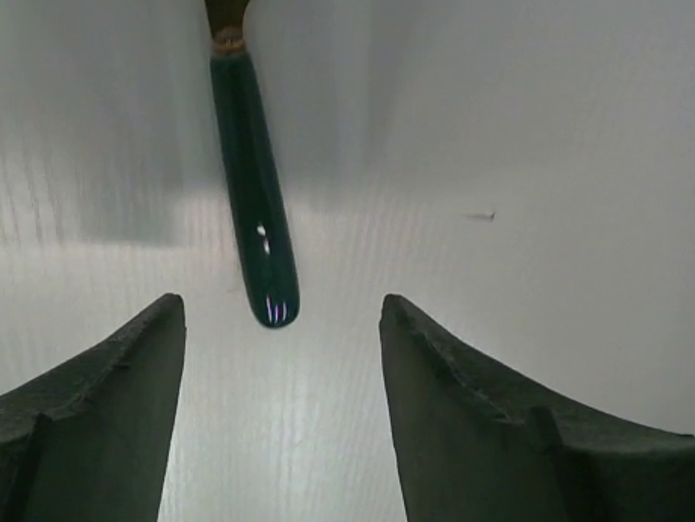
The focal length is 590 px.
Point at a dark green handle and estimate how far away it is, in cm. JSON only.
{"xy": [264, 246], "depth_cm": 15.9}
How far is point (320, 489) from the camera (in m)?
0.23
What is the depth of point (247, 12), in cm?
13.7
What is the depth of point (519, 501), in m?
0.06
